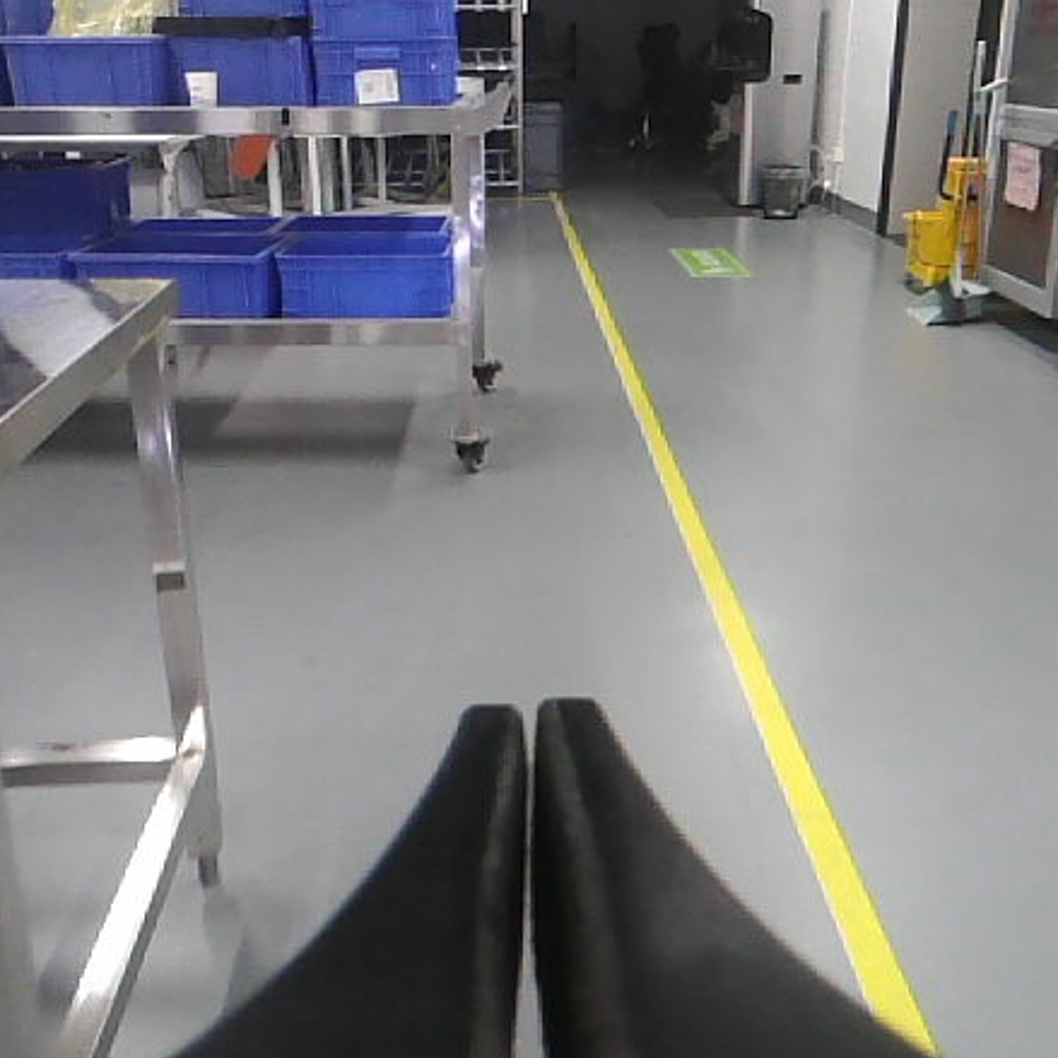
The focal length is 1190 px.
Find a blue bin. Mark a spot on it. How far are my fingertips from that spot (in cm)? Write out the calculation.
Where the fingertips would meet: pixel (534, 781), depth ≈ 12.0 cm
Blue bin: pixel (425, 66), depth ≈ 275.8 cm
Ahead = object depth - fingertip depth = 275.8 - 12.0 = 263.8 cm
Right of the fingertips ≈ -24.6 cm
Down from the fingertips ≈ -100.1 cm
Total distance = √(ahead² + right² + down²) = √(263.8² + (-24.6)² + (-100.1)²) = 283.2 cm
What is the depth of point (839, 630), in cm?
216.7
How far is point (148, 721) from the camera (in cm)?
187.4
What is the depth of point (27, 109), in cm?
267.8
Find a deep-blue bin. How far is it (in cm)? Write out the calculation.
Position in the image: (333, 273)
Opposite edges: (280, 274), (451, 274)
Span in the image = 451 - 280 = 171 px
Real span ≈ 40.4 cm
Depth = focal length · real span / span in the image = 1190 · 40.4 / 171 = 281.1 cm
